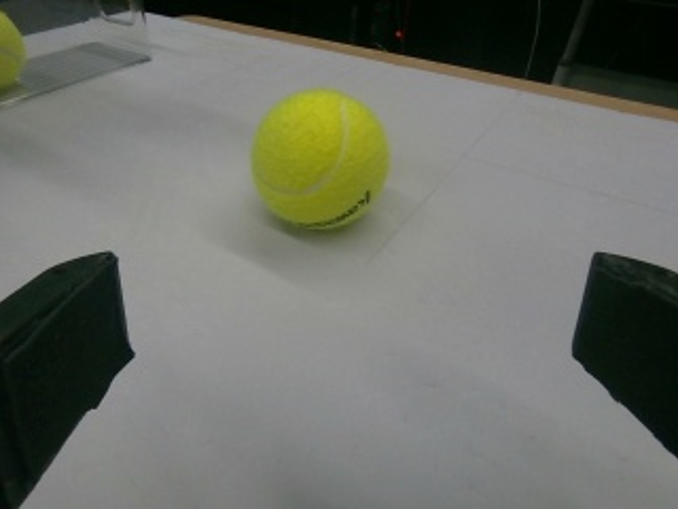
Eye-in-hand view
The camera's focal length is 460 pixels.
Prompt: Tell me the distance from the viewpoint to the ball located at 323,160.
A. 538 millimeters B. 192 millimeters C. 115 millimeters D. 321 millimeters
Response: B

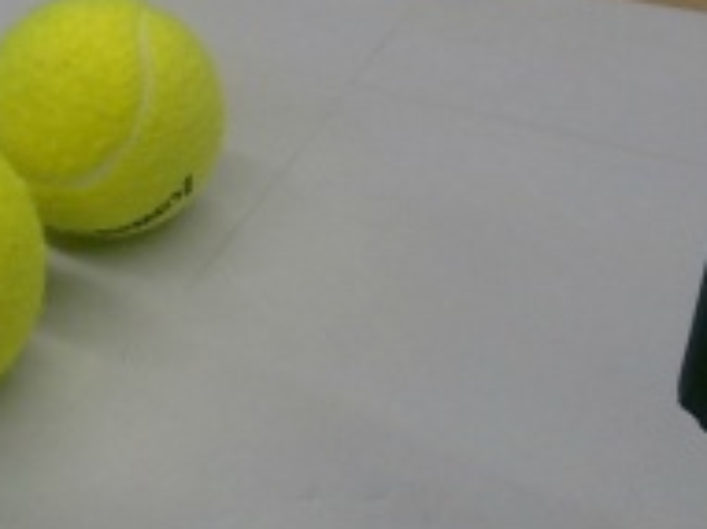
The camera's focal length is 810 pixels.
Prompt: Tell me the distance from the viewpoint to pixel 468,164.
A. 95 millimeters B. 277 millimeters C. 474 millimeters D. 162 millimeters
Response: B

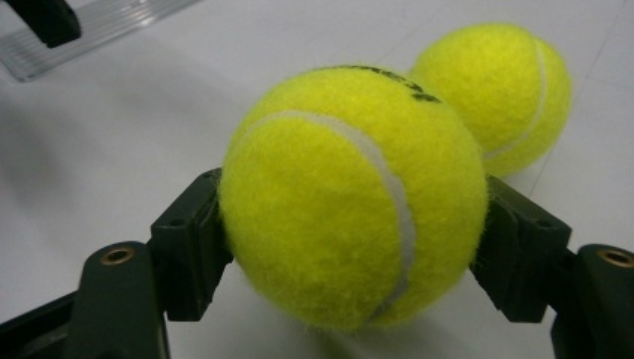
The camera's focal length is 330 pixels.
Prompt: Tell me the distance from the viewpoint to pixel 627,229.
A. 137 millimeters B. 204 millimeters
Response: A

